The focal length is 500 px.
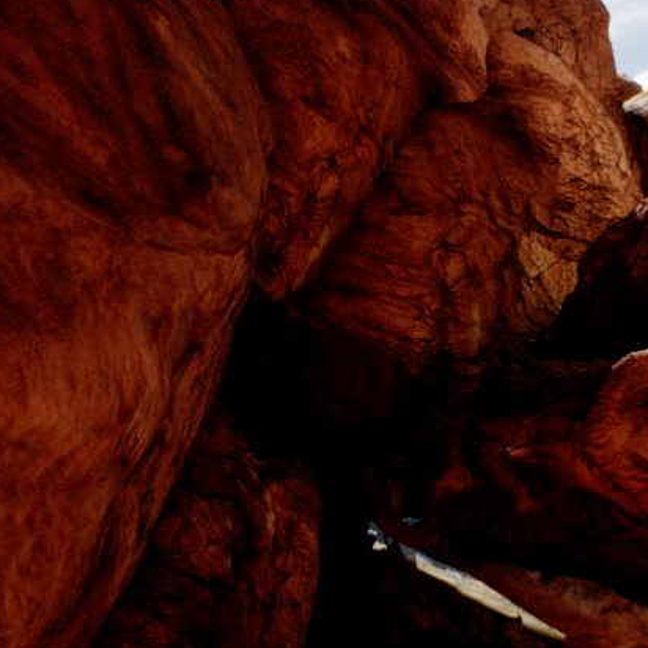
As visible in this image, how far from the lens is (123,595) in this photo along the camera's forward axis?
36.5 ft

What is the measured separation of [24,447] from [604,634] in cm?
1441

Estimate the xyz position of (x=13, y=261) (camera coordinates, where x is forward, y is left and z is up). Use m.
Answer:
(7.07, 4.43, 0.87)

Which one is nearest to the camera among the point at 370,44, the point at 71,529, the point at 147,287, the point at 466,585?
the point at 71,529

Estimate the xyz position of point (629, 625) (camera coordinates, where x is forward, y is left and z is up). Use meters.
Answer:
(13.31, -8.08, -8.00)

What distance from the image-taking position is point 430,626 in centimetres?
2464

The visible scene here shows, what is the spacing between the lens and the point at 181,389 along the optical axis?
441 inches

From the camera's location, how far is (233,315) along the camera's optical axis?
14531 millimetres

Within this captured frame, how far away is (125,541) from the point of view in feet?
30.7

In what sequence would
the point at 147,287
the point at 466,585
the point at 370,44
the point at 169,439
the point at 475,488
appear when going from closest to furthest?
the point at 147,287 → the point at 169,439 → the point at 475,488 → the point at 370,44 → the point at 466,585

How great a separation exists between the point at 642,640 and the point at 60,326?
52.1 feet

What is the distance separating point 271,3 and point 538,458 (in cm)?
1501

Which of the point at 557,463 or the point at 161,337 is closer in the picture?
the point at 161,337

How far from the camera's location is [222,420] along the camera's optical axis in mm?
15615

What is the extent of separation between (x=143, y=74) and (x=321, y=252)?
8.72 m

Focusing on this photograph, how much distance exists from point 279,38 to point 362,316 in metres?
8.91

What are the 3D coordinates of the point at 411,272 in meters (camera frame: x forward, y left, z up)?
(16.76, -2.84, 1.66)

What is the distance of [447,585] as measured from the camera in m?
39.3

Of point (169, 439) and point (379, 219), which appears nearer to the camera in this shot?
point (169, 439)

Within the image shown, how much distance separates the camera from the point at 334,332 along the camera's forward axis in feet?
57.5

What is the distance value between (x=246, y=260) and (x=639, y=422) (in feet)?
29.8

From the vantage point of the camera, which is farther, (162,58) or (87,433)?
(162,58)

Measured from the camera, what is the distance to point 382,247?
17.0 m
